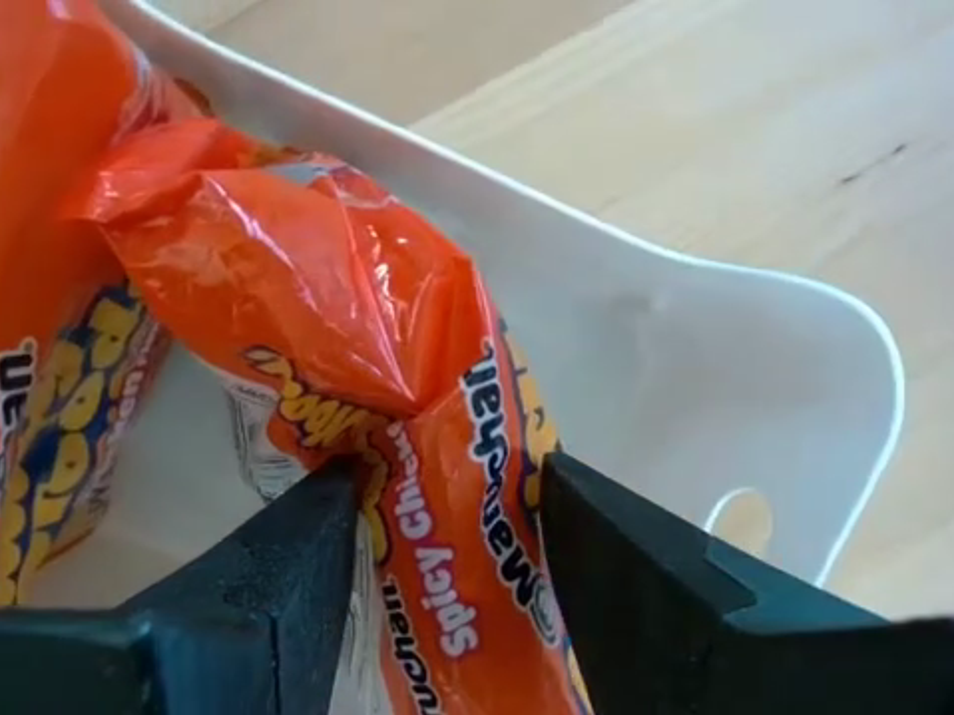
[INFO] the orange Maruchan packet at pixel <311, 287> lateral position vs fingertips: Left: 2.0 cm.
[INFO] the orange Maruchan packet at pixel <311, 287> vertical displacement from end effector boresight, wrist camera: Up: 3.5 cm.
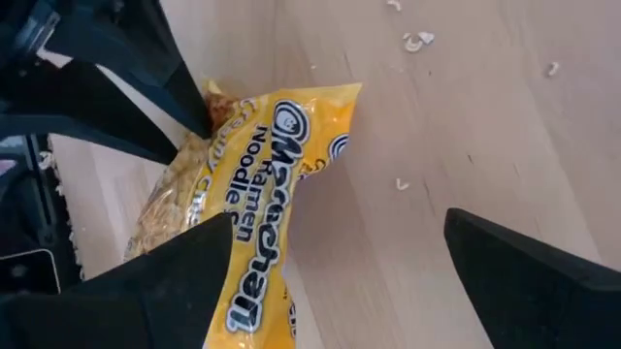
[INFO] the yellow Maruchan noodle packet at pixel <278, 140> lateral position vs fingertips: Left: 2.5 cm.
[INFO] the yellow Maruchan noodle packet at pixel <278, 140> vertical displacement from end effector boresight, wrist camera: Up: 2.1 cm.
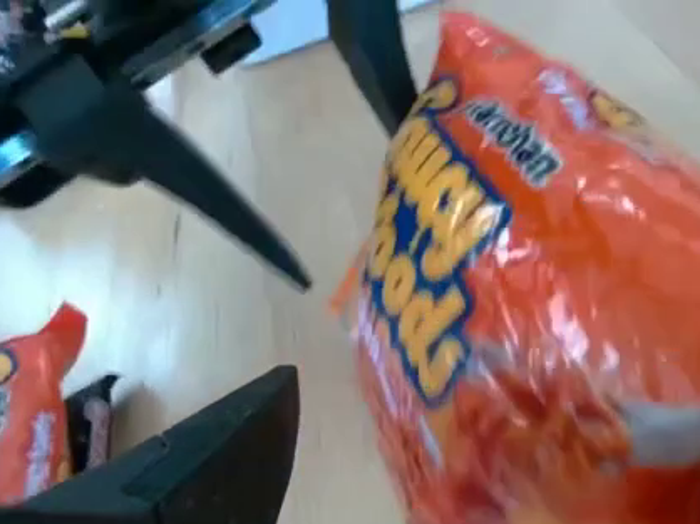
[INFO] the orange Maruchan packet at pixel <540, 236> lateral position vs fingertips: Right: 1.0 cm.
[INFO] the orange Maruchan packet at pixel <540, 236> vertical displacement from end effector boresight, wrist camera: Up: 3.4 cm.
